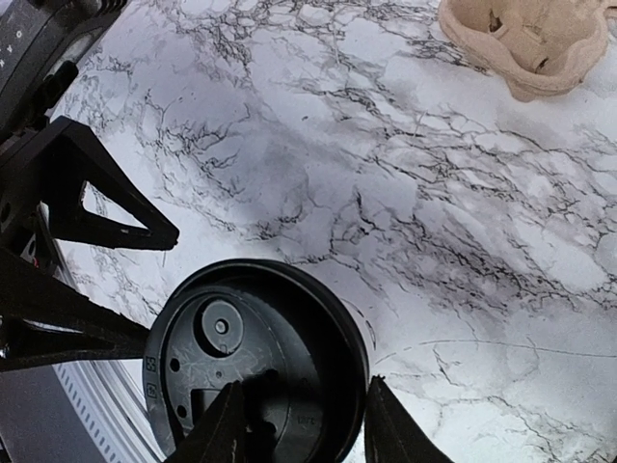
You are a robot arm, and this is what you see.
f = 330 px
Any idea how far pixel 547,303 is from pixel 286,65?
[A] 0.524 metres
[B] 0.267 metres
B
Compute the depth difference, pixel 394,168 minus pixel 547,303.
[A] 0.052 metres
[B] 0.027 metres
A
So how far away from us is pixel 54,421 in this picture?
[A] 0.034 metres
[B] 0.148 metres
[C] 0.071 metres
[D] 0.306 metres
D
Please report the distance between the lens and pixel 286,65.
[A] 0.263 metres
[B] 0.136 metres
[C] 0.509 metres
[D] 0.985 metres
A
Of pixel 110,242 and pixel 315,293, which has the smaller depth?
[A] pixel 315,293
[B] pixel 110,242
A
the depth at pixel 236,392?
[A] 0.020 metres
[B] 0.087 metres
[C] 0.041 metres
B
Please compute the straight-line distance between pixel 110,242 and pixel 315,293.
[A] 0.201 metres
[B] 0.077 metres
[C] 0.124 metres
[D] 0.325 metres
C
